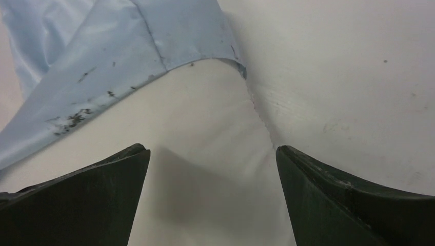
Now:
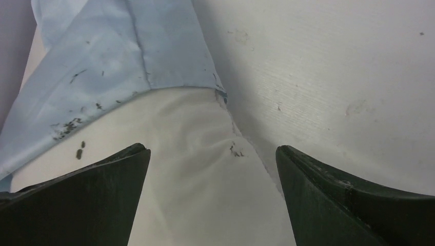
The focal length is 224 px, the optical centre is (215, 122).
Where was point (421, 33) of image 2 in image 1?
[385, 61]
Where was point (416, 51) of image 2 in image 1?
[383, 76]
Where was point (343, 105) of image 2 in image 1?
[322, 124]
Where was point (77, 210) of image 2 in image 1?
on the gripper
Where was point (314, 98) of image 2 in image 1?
[294, 116]
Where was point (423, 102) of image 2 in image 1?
[390, 122]
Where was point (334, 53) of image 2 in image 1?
[312, 74]
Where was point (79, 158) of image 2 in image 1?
hidden
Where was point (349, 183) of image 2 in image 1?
on the gripper
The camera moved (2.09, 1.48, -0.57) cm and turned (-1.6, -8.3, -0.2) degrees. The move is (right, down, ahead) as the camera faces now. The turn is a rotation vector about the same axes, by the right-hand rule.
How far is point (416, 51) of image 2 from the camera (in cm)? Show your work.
In image 1: (383, 76)
Lens distortion: small
With the camera's turn undone = (383, 76) rotated by (1.6, 8.3, 0.2) degrees = (442, 63)
Parallax in x = 442 − 416 = 26 px
Pixels from centre = 442 − 215 = 227 px
Depth = (focal length × move right − pixels from centre × move ahead) ÷ parallax = (224 × 2.09 − 227 × (-0.57)) ÷ 26 = (468.16 − (-129.39)) ÷ 26 = 597.55 ÷ 26 = 23.0 cm
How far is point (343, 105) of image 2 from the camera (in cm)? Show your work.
In image 1: (322, 124)
Lens distortion: small
With the camera's turn undone = (322, 124) rotated by (1.6, 8.3, 0.2) degrees = (365, 118)
Parallax in x = 365 − 343 = 22 px
Pixels from centre = 365 − 215 = 150 px
Depth = (focal length × move right − pixels from centre × move ahead) ÷ parallax = (224 × 2.09 − 150 × (-0.57)) ÷ 22 = (468.16 − (-85.5)) ÷ 22 = 553.66 ÷ 22 = 25.2 cm
